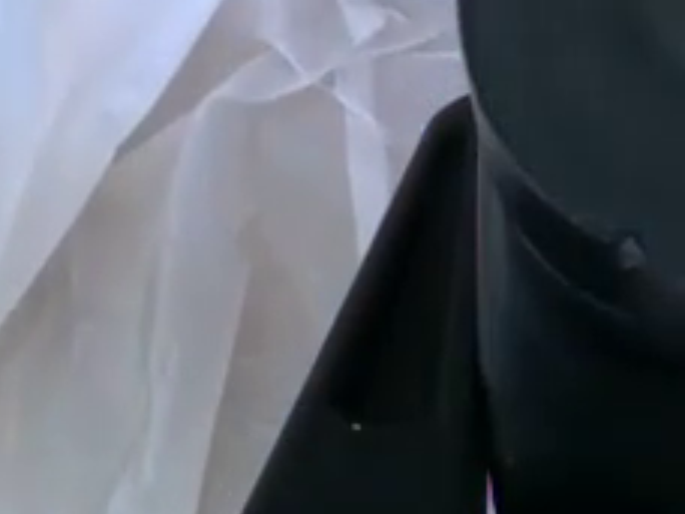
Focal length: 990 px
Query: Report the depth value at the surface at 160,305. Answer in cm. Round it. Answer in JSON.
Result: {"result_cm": 23}
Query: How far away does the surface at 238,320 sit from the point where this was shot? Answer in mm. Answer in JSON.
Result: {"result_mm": 224}
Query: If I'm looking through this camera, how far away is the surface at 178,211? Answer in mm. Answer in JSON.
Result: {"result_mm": 233}
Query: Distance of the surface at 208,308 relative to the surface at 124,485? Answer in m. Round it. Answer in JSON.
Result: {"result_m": 0.04}
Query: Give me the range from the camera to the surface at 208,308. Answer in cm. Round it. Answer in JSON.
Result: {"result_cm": 23}
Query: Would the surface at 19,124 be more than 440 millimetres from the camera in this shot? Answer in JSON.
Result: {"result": false}
